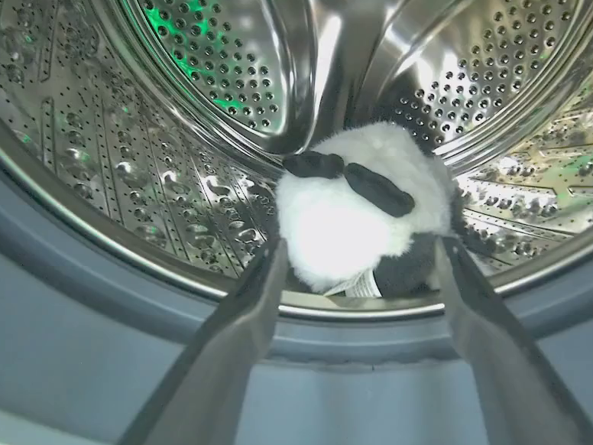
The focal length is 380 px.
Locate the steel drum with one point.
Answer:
[219, 60]

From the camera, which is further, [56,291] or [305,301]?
[305,301]

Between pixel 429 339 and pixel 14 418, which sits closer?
pixel 14 418

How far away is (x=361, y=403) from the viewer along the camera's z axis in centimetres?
16.1

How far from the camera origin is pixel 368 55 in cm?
40.6

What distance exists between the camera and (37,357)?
149 mm

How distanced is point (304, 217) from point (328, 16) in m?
0.248

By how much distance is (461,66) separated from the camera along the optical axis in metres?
0.397

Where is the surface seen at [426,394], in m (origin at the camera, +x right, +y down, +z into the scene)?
(0.055, 0.074, 0.153)

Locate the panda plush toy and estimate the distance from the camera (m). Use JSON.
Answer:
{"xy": [358, 205], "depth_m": 0.248}

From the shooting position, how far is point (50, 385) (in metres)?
0.145

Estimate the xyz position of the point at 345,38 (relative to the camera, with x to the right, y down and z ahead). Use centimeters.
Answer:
(5.2, -19.7, 39.7)

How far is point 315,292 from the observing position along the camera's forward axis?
0.240 m

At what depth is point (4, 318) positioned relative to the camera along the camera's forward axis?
0.150 meters

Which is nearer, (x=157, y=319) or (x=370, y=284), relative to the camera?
(x=157, y=319)

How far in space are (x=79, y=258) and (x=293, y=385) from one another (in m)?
0.112

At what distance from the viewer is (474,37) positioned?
377 millimetres

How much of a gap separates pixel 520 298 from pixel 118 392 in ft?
0.582
